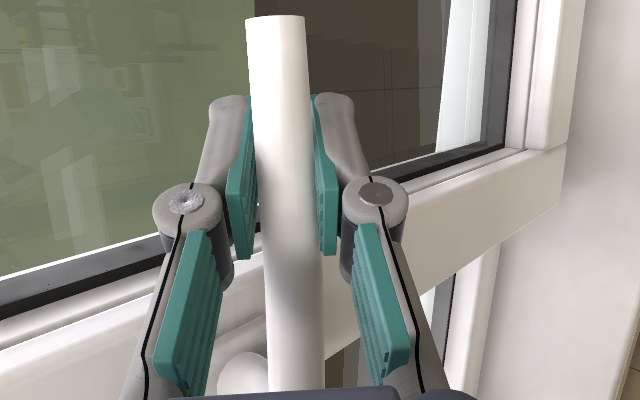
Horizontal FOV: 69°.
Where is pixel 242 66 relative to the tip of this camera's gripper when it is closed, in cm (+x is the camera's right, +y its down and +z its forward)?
(-36.1, -62.7, 209.1)

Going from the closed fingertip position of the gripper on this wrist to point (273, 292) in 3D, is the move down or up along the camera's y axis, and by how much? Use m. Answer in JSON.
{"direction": "down", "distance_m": 0.038}

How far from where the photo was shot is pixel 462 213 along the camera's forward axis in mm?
304

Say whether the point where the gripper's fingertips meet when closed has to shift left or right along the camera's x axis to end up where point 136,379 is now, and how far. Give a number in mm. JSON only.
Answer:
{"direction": "left", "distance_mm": 21}

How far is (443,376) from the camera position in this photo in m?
0.082

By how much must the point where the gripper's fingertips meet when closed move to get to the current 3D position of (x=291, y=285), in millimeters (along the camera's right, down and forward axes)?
(3, 36, -10)

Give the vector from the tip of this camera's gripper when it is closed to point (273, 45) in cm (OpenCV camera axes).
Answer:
(-0.1, -2.4, -2.5)

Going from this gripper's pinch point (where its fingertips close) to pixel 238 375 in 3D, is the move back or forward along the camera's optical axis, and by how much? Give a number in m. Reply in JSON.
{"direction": "forward", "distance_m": 0.022}

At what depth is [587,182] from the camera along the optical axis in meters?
0.475

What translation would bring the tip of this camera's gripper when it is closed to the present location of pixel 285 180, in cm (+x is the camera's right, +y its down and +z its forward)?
(0.2, 0.8, -1.7)

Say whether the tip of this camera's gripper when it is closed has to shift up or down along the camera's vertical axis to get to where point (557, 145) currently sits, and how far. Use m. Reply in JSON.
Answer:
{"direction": "up", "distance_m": 0.038}

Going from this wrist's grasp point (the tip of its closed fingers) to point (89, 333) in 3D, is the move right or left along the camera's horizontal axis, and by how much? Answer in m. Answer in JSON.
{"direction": "left", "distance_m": 0.061}

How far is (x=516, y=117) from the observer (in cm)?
41.2

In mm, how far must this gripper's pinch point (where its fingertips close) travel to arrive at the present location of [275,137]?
20

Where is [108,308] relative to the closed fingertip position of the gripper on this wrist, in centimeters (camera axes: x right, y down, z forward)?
(-6.3, 5.0, 2.6)

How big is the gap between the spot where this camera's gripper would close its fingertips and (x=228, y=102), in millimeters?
22

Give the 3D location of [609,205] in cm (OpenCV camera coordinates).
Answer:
(29.0, 0.6, 46.6)

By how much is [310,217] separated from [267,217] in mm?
11

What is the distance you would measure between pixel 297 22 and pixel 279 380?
0.098 meters
